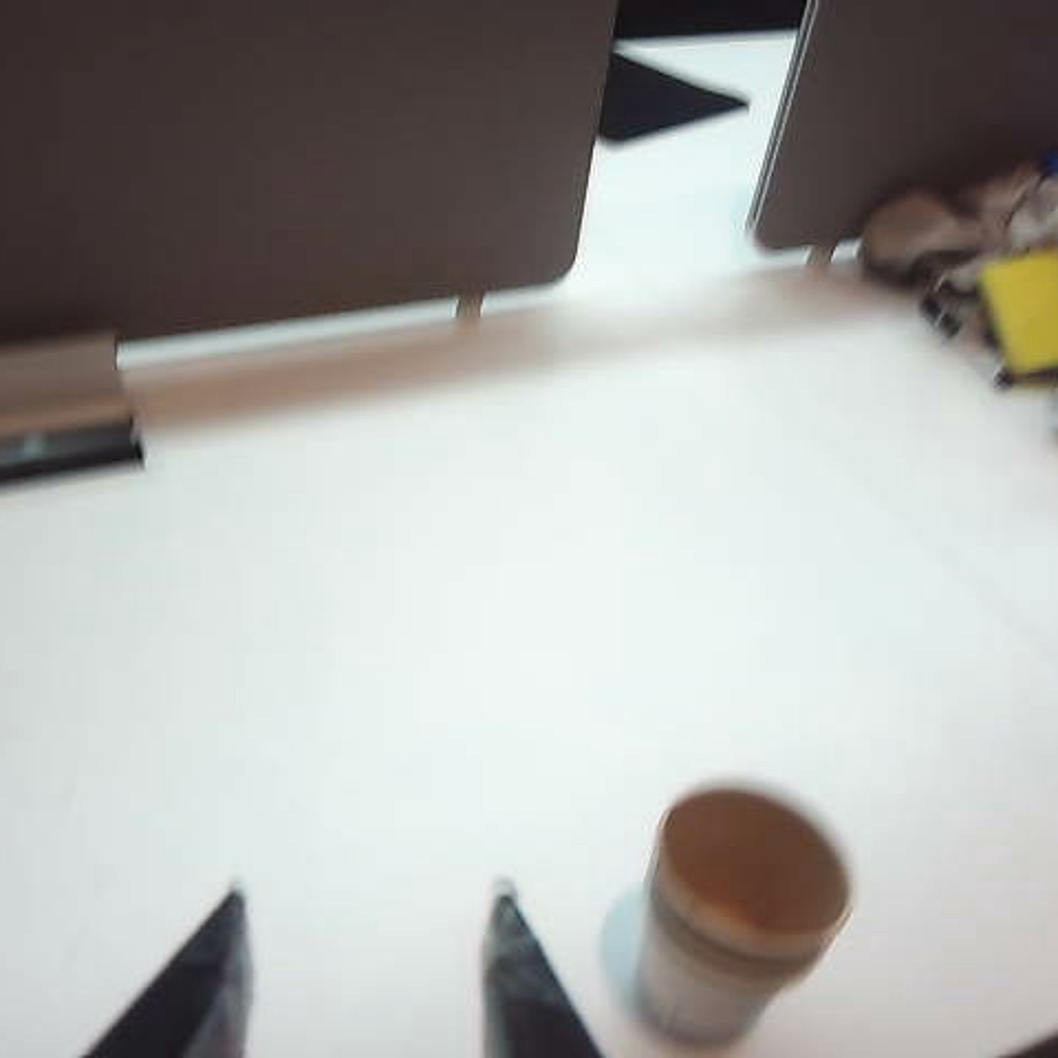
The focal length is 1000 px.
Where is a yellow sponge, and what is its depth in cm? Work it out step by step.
Location: (1032, 292)
Opposite edges: (1020, 257), (1054, 369)
Size in the image = √((1054 - 1020)² + (369 - 257)²) = 117 px
True size ≈ 10.6 cm
Depth = focal length · true size / size in the image = 1000 · 10.6 / 117 = 90.6 cm
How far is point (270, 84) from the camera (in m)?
0.725
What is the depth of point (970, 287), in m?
0.955
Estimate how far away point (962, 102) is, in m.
0.962
